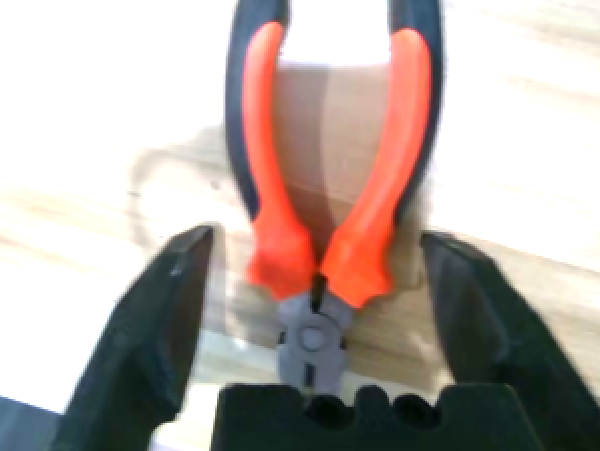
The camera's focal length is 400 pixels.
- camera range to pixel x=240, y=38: 3.9 inches
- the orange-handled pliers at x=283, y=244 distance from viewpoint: 4.3 inches
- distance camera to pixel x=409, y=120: 4.1 inches
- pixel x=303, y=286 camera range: 4.5 inches
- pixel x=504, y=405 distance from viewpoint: 2.5 inches
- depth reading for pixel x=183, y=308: 3.5 inches
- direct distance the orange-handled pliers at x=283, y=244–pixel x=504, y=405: 2.5 inches
